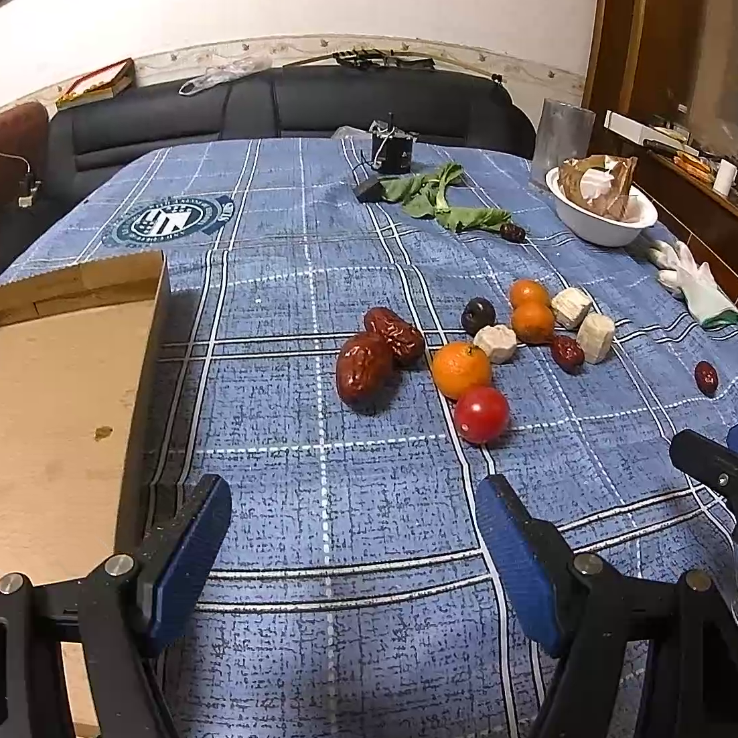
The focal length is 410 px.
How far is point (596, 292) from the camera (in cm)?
33.7
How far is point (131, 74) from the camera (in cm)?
113.4
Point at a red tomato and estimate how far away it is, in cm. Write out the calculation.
Location: (482, 414)
Endpoints: (481, 386), (481, 446)
Apparent size = 446 - 386 = 60 px
Actual size ~ 3.1 cm
Distance = focal length * actual size / apparent size = 410 * 3.1 / 60 = 21.2 cm
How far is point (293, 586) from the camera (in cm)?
15.5
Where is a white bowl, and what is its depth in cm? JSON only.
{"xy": [603, 226], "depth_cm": 37.8}
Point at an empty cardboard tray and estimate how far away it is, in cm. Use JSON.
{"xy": [9, 443], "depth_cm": 18.1}
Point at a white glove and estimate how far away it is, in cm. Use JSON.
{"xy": [692, 285], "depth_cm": 33.0}
